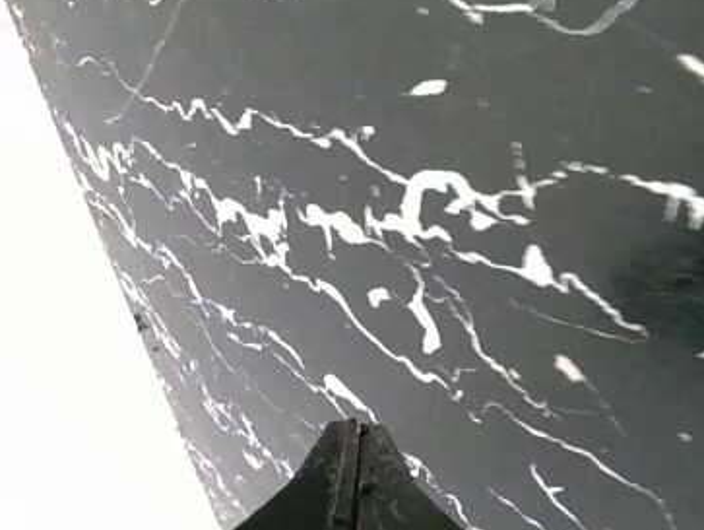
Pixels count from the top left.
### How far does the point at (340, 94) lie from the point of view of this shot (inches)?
Roughly 6.9 inches from the viewpoint.

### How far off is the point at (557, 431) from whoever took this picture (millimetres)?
About 154 millimetres.

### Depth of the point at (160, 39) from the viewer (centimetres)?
It's roughly 26.2 centimetres from the lens.

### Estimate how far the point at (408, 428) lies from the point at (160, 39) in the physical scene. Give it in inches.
I'd say 6.0 inches.

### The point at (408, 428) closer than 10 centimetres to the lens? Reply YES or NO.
NO.

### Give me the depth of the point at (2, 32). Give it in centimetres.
Close to 47.7 centimetres.

